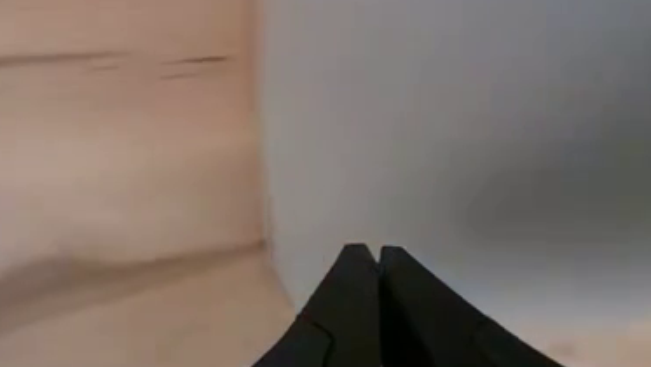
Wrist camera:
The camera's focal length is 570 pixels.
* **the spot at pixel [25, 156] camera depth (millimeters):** 193
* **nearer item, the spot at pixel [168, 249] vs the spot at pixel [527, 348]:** spot at pixel [527, 348]
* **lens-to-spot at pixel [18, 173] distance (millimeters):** 191
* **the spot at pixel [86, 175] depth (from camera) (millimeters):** 199
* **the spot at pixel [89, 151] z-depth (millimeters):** 202
